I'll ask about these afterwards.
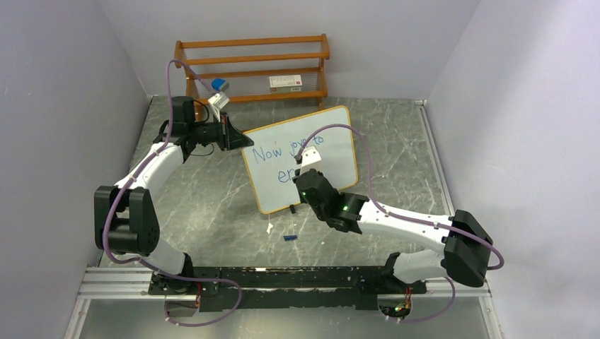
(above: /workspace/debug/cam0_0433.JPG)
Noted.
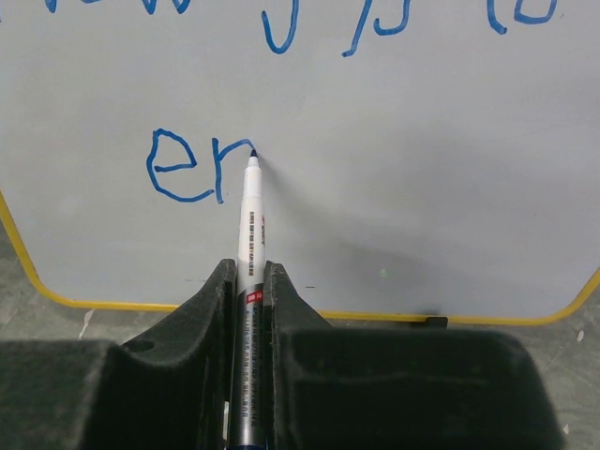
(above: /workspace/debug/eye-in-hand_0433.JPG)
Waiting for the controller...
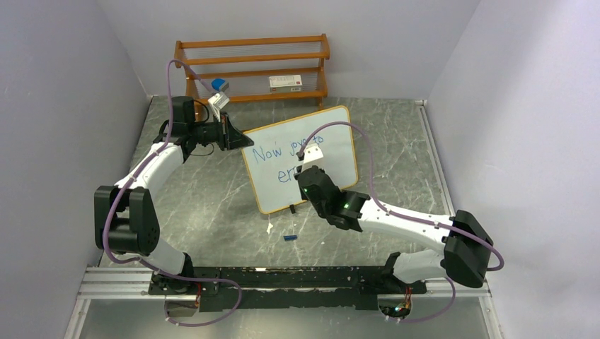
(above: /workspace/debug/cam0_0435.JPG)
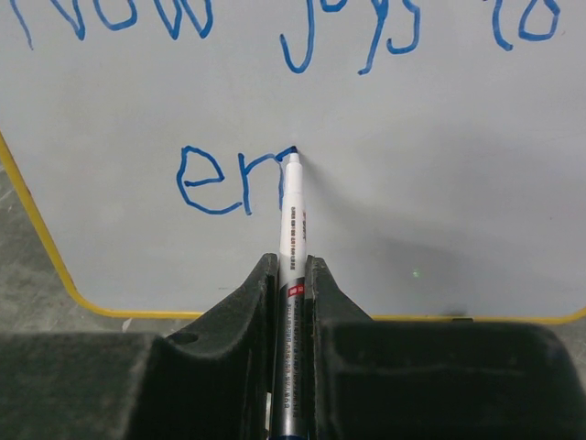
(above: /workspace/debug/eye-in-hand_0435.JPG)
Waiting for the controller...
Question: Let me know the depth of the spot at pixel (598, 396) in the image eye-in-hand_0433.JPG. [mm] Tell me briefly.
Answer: The spot at pixel (598, 396) in the image eye-in-hand_0433.JPG sits about 304 mm away.

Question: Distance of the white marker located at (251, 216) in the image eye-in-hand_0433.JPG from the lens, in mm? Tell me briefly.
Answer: Looks like 152 mm.

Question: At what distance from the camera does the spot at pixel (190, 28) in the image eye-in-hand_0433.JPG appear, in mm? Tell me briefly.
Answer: It's roughly 157 mm from the lens.

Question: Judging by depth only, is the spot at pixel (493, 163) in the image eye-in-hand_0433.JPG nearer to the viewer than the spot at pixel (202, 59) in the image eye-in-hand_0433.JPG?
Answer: no

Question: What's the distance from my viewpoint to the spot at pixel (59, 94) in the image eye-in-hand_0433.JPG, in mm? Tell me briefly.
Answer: Looks like 170 mm.

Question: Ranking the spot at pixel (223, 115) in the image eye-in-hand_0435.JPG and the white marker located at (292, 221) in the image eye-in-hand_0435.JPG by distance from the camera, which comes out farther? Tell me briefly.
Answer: Farther: the spot at pixel (223, 115) in the image eye-in-hand_0435.JPG

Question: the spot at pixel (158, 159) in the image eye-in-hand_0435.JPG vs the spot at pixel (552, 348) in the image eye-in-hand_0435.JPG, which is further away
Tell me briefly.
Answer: My answer is the spot at pixel (158, 159) in the image eye-in-hand_0435.JPG.

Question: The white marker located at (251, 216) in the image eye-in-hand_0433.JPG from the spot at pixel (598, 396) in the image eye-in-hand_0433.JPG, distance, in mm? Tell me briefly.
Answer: About 304 mm, straight-line.

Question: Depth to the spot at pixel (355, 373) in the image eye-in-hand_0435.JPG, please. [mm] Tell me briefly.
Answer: 33 mm from the camera.

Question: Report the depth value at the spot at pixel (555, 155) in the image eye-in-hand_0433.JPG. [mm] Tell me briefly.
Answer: 201 mm or so.

